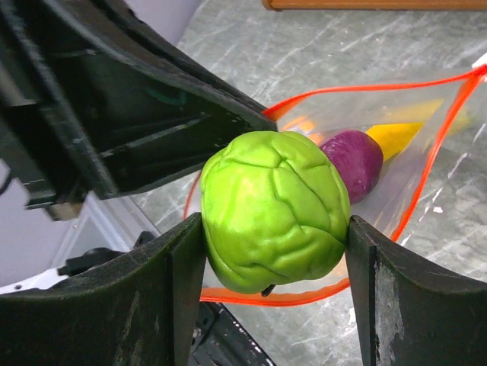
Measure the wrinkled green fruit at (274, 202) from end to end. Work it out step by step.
Actual size ≈ 5.9 cm
Endpoints: (263, 131), (287, 283)
Apparent size = √((287 - 263)² + (283 - 131)²) = 154 px
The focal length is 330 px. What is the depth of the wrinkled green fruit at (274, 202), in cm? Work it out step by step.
Distance from the camera = focal length · actual size / apparent size = 330 · 5.9 / 154 = 12.6 cm
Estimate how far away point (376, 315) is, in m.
0.097
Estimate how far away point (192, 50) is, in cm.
56.4
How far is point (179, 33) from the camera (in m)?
0.594
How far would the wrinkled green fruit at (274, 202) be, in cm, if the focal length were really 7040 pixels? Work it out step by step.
Distance from the camera = focal length · actual size / apparent size = 7040 · 5.9 / 154 = 269.7 cm
